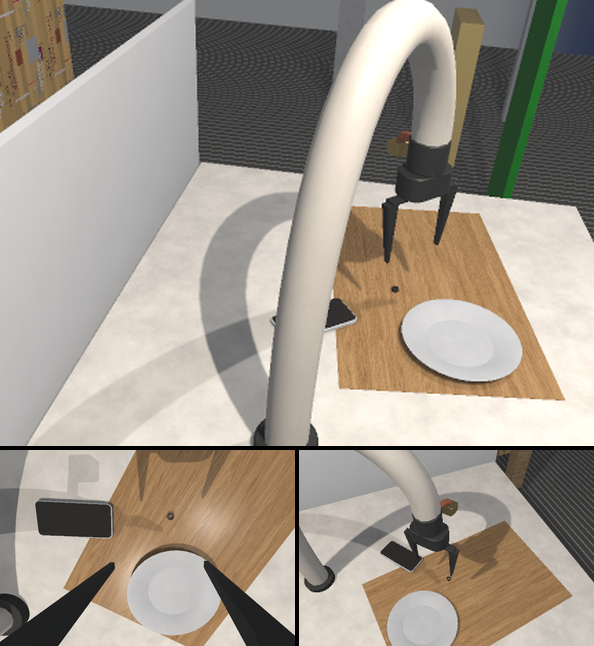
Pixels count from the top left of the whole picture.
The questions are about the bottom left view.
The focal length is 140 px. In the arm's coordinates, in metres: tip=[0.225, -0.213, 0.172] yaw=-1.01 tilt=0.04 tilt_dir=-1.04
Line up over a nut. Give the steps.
Nut: at (172, 518)
Going straight down, the gripper lands at: (159, 538)
Error right in the image ≈ 0.025 m
Error up in the image ≈ 0.042 m
Image right, in the arm's axes = (cos(yaw), sin(yaw)) = (cos(-1.01), sin(-1.01)) = (0.532, -0.847)
Image up, in the arm's axes = (-sin(yaw), cos(yaw)) = (0.847, 0.532)
Move = error right · image right + error up · image up = 0.025 · (0.532, -0.847) + 0.042 · (0.847, 0.532) = (0.049, 0.001) m
Target = tip + move = (0.225, -0.213) + (0.049, 0.001) = (0.274, -0.212) m
Distance to move = √(0.049² + 0.001²) = 0.049 m
Lined up already (within 0.02 m)? 0.049 ≥ 0.02, so no
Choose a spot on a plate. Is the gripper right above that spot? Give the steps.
Plate: at (172, 593)
Going straight down, the gripper lands at: (159, 538)
Error right in the image ≈ 0.026 m
Error up in the image ≈ -0.127 m
Image right, in the arm's axes = (cos(yaw), sin(yaw)) = (cos(-1.01), sin(-1.01)) = (0.532, -0.847)
Image up, in the arm's axes = (-sin(yaw), cos(yaw)) = (0.847, 0.532)
Move = error right · image right + error up · image up = 0.026 · (0.532, -0.847) + (-0.127) · (0.847, 0.532) = (-0.094, -0.090) m
Target = tip + move = (0.225, -0.213) + (-0.094, -0.090) = (0.131, -0.303) m
Distance to move = √((-0.094)² + (-0.090)²) = 0.130 m
Lined up (within 0.02 m)? 0.130 ≥ 0.02, so no
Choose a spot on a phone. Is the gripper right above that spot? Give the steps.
Phone: at (74, 519)
Going straight down, the gripper lands at: (159, 538)
Error right in the image ≈ -0.163 m
Error up in the image ≈ 0.043 m
Image right, in the arm's axes = (cos(yaw), sin(yaw)) = (cos(-1.01), sin(-1.01)) = (0.532, -0.847)
Image up, in the arm's axes = (-sin(yaw), cos(yaw)) = (0.847, 0.532)
Move = error right · image right + error up · image up = -0.163 · (0.532, -0.847) + 0.043 · (0.847, 0.532) = (-0.050, 0.161) m
Target = tip + move = (0.225, -0.213) + (-0.050, 0.161) = (0.175, -0.052) m
Distance to move = √((-0.050)² + 0.161²) = 0.169 m
Lined up (within 0.02 m)? 0.169 ≥ 0.02, so no
